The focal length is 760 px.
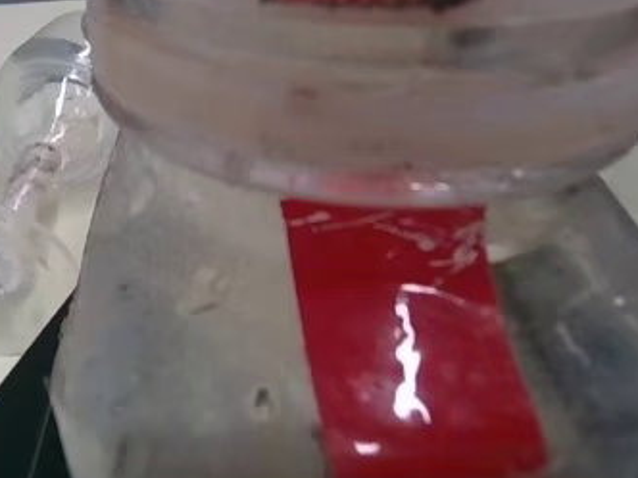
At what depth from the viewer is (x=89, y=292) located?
0.07 metres

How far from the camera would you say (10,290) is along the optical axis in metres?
0.29

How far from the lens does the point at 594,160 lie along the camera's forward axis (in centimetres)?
7.1

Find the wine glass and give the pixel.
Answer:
[22, 192]

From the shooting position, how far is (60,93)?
33.9cm
